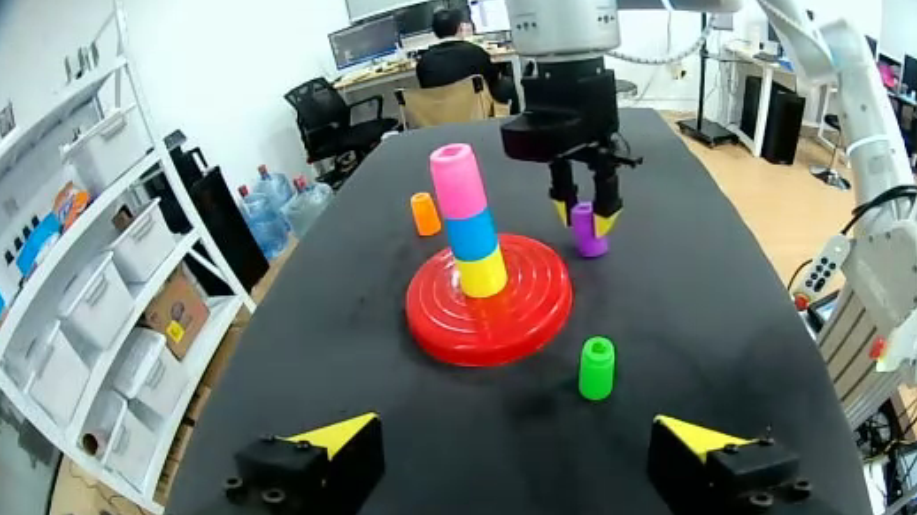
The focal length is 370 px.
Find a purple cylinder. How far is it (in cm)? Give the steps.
Location: (593, 246)
Endpoints: (575, 207), (597, 255)
Apparent size = √((597 - 575)² + (255 - 207)²) = 53 px
Physical size ≈ 6.0 cm
Depth = focal length · physical size / apparent size = 370 · 6.0 / 53 = 41.9 cm
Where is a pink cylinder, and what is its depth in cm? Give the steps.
Location: (455, 172)
Endpoints: (433, 187), (480, 176)
Apparent size = √((480 - 433)² + (187 - 176)²) = 48 px
Physical size ≈ 3.9 cm
Depth = focal length · physical size / apparent size = 370 · 3.9 / 48 = 30.1 cm
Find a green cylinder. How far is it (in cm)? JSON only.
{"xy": [597, 356], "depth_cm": 25.9}
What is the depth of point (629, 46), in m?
2.56
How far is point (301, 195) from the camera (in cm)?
152.3
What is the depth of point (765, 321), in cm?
31.7
